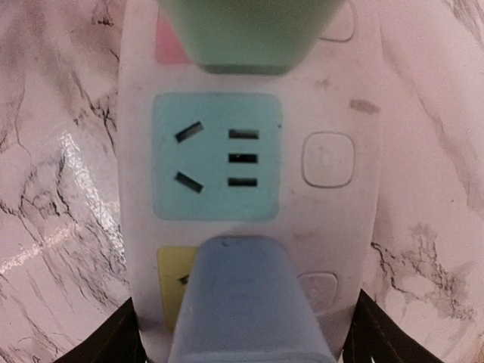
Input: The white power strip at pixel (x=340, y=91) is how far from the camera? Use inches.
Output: around 2.5 in
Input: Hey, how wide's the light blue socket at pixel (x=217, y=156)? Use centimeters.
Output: around 3.3 cm
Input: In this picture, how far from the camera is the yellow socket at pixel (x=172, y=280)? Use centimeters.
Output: around 7.1 cm
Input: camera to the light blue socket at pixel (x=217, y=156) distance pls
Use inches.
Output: around 2.6 in
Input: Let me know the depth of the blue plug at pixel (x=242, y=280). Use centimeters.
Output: around 5.6 cm
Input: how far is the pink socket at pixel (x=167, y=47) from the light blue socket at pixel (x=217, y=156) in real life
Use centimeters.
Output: around 3.2 cm
